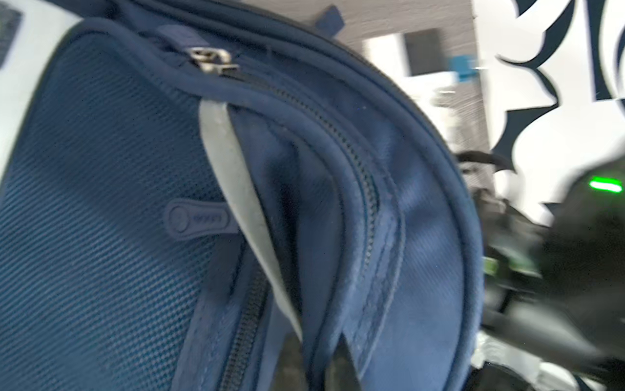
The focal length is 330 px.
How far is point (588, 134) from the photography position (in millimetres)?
523

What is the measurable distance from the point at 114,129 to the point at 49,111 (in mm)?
34

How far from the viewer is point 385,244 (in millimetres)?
92

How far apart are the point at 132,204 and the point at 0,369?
9.3 centimetres

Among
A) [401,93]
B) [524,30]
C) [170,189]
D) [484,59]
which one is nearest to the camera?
[401,93]

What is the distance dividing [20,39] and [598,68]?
66.5cm

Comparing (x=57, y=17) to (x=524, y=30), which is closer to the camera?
(x=57, y=17)

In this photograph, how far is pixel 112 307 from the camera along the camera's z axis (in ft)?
0.42

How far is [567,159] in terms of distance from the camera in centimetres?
56.0

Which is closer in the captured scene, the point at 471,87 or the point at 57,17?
the point at 57,17

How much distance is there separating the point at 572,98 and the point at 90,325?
26.22 inches

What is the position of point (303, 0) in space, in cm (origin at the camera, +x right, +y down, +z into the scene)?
(-1.0, -20.8, 35.8)

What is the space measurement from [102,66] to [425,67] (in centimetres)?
45.9

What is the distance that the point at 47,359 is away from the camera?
0.14m

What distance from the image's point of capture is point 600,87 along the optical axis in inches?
19.34

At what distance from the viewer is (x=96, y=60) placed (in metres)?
0.12

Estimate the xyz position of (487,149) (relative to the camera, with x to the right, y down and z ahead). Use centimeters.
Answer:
(31.5, -8.0, 59.5)

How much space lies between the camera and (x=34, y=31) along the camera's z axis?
0.461 feet

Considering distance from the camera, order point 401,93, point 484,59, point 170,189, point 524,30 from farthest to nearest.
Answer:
point 484,59 > point 524,30 > point 170,189 > point 401,93

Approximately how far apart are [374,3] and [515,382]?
45.8cm

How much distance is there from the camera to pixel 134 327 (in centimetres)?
12.8

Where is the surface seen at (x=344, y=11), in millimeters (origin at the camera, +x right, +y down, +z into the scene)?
(40, -214, 393)

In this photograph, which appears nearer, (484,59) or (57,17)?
(57,17)
